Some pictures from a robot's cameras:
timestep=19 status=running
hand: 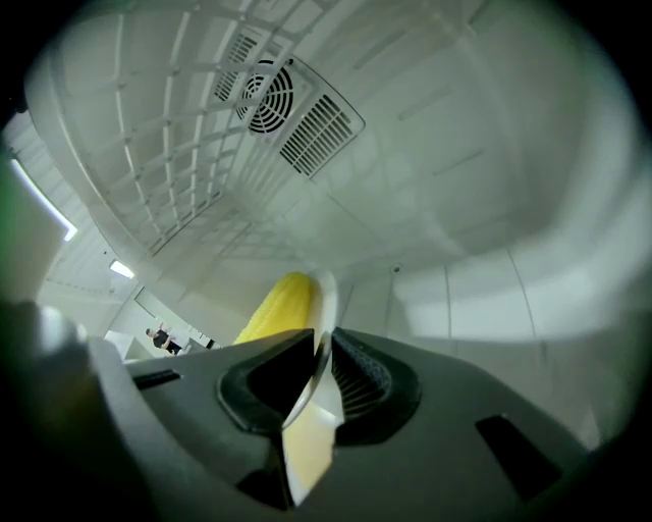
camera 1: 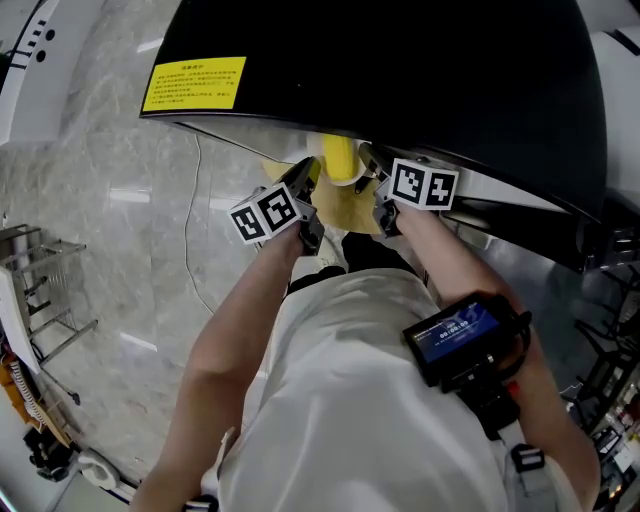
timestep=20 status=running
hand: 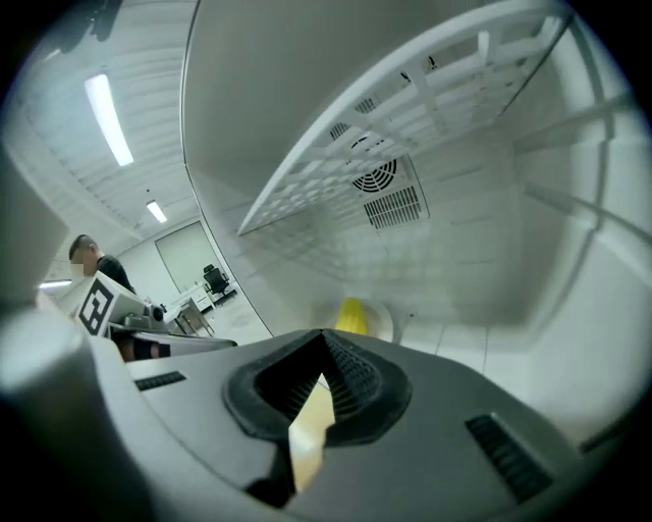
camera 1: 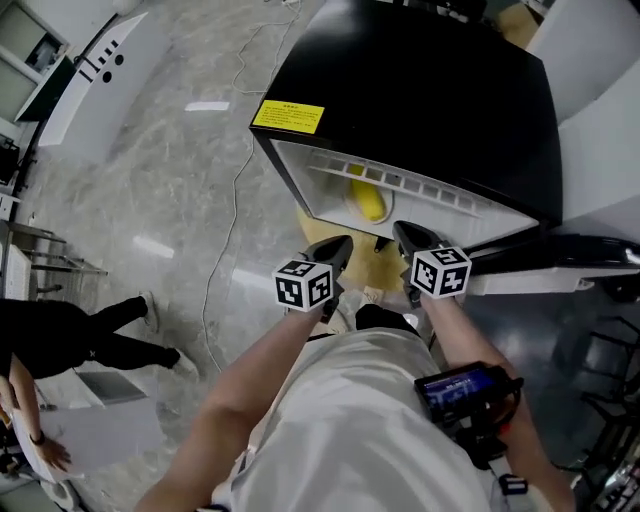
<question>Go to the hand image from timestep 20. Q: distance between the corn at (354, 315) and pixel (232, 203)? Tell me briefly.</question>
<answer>Around 11.3 in.</answer>
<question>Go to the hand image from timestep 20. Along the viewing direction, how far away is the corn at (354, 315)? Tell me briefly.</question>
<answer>I'd say 9.7 in.</answer>
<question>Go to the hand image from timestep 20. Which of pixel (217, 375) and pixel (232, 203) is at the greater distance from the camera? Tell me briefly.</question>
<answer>Pixel (232, 203) is the farther one.</answer>
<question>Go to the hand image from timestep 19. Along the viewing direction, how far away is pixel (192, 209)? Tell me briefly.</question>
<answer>6.8 in from the camera.</answer>
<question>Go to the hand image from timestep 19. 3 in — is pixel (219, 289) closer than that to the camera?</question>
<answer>No</answer>
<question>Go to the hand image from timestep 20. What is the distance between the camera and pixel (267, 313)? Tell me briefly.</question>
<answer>It's about 10.5 in away.</answer>
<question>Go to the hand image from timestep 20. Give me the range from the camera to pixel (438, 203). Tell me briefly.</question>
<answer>6.7 in or so.</answer>
